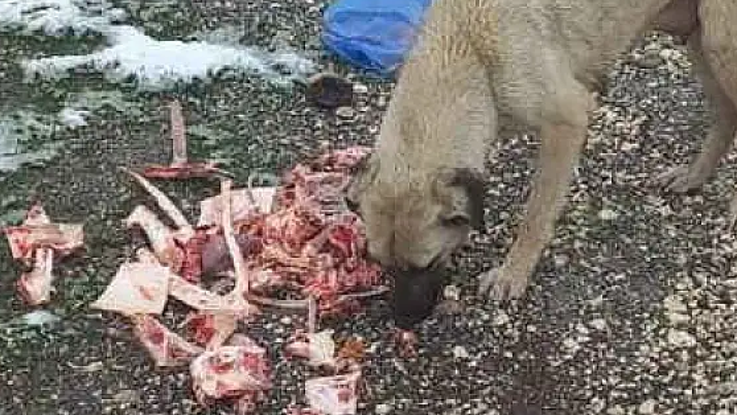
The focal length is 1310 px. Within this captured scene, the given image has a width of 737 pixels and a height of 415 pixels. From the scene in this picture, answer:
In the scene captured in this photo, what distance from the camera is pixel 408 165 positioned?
5.40 meters

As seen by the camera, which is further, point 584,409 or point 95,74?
point 95,74

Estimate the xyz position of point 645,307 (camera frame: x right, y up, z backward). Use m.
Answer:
(1.29, -0.46, -6.13)

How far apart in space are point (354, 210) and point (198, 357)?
94 centimetres

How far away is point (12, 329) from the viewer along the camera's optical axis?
5960 mm

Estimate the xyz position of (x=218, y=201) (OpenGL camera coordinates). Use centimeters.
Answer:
(-76, 3, -660)

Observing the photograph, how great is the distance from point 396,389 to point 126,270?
1462 mm

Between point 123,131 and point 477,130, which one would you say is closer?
point 477,130

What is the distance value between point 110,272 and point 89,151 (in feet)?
3.38

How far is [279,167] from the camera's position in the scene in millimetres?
7012

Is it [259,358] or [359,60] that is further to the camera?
[359,60]

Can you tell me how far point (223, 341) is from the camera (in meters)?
5.87

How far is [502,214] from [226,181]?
144 cm

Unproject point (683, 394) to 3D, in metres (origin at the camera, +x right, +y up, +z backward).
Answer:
(1.36, -0.81, -5.70)

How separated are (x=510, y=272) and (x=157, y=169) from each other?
2.00 m

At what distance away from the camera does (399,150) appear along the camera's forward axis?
5.47 meters

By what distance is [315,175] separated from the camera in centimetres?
679

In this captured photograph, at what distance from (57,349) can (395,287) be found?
1.58m

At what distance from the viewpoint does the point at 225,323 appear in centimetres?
594

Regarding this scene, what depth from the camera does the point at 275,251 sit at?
6.25 metres

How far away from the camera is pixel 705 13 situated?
6.14 metres
